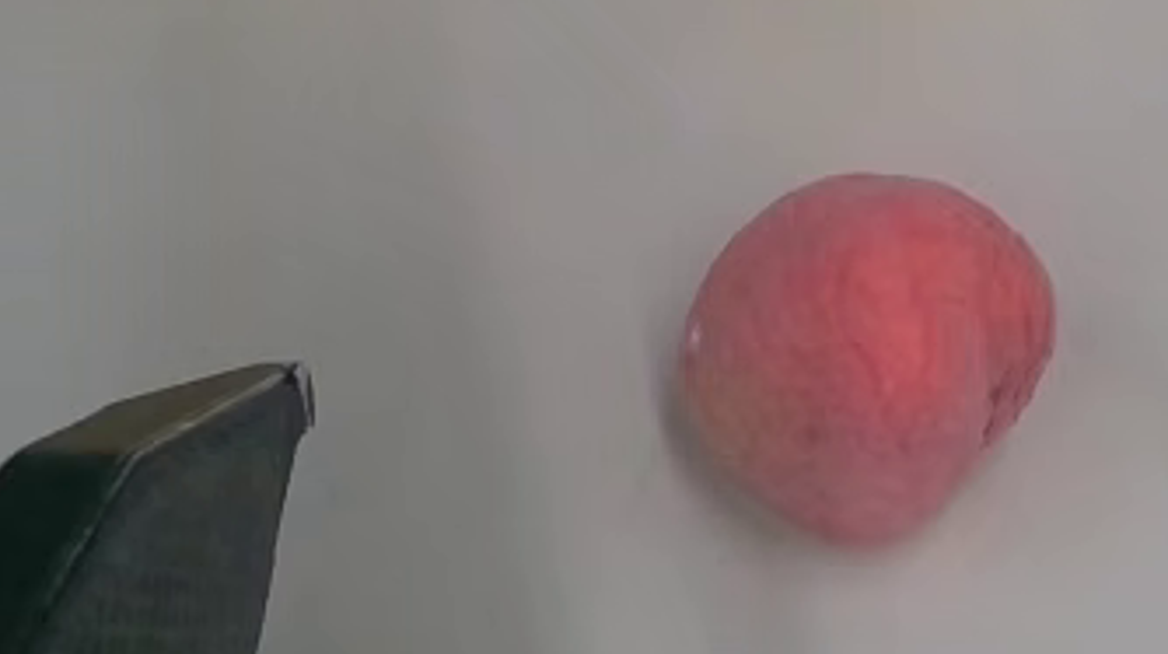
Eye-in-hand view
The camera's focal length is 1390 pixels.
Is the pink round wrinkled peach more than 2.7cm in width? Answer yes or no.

Yes.

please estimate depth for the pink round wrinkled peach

20.3cm.

